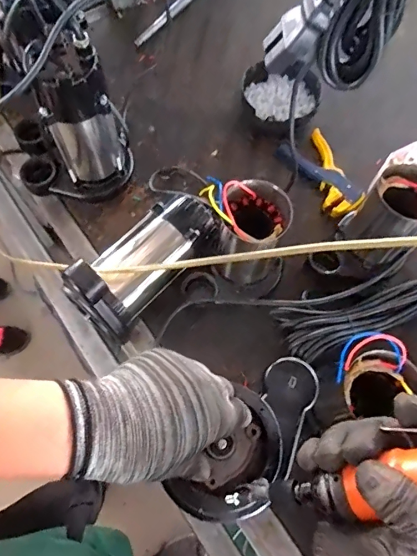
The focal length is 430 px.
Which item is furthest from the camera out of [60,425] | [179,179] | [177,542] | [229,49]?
[177,542]

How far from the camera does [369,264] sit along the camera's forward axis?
670 millimetres

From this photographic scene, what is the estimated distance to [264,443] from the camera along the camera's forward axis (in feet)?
1.32

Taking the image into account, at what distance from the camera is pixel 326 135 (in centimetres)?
80.7

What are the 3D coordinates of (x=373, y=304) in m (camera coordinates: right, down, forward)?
(0.246, 0.040, 0.645)

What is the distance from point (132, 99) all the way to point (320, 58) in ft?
1.60

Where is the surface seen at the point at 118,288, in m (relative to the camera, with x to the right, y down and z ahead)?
(-0.126, 0.014, 0.611)

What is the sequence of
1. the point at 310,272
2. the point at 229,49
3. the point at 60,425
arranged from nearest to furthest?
the point at 60,425 → the point at 310,272 → the point at 229,49

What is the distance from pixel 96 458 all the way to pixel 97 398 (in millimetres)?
39

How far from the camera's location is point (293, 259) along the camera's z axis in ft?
2.22

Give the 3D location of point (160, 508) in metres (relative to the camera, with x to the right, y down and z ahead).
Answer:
(-0.146, 0.701, 1.321)

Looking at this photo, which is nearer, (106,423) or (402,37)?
(106,423)

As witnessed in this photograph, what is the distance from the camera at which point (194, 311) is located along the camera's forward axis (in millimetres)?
662

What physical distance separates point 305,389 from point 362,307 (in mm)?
273

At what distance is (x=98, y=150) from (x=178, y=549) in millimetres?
1130

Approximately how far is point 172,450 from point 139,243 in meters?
0.37

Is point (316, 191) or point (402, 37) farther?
point (402, 37)

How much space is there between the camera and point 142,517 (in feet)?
4.33

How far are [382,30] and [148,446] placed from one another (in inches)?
15.47

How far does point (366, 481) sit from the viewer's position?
0.26 metres

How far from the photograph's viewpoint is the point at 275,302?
2.140 feet

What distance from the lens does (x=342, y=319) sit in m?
0.63

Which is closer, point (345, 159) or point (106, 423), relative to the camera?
point (106, 423)
